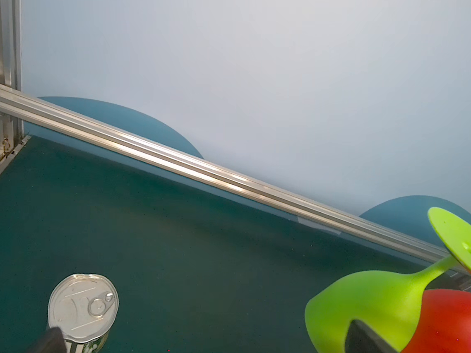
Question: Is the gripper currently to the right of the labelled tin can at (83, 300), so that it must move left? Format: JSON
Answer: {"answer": true}

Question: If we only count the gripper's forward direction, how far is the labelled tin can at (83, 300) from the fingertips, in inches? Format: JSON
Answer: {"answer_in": 6.4}

